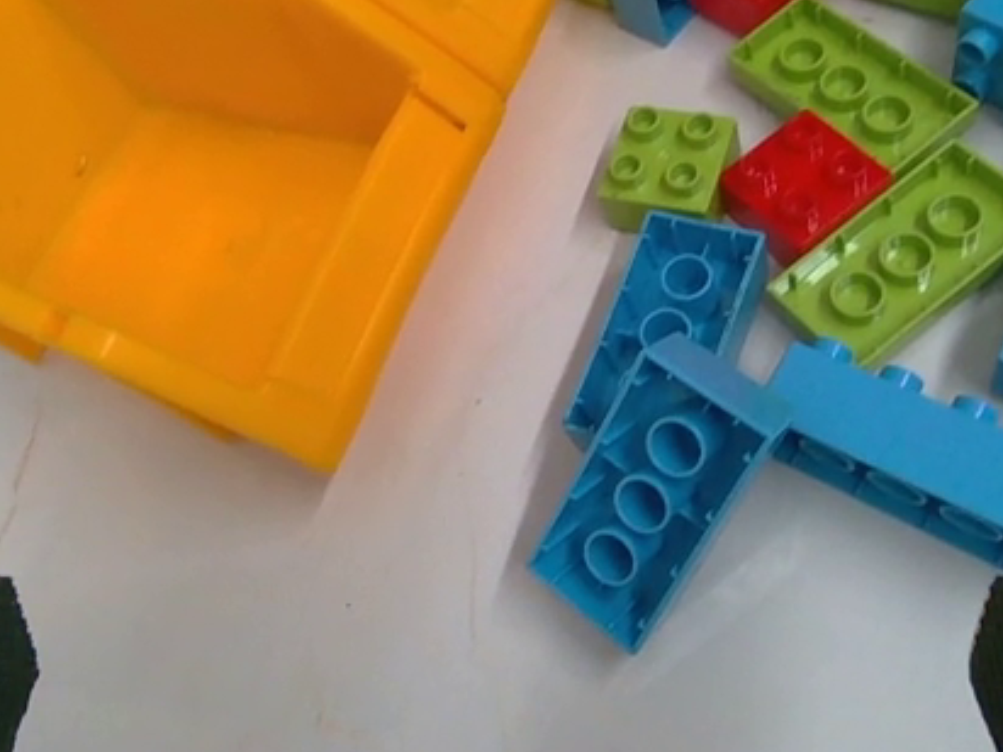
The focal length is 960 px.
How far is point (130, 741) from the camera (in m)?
0.26
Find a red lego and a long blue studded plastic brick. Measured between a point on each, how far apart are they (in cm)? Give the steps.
Red lego: at (804, 181), depth: about 25.0 cm
Long blue studded plastic brick: at (999, 492), depth: about 18.8 cm
Offset in the image plane: about 7.0 cm
Depth offset = 25.0 - 18.8 = 6.2 cm
Straight-line distance = sqrt(offset in the image plane^2 + depth offset^2) = sqrt(7.0^2 + 6.2^2) = 9.4 cm
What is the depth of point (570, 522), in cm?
22.3
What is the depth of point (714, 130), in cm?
26.2
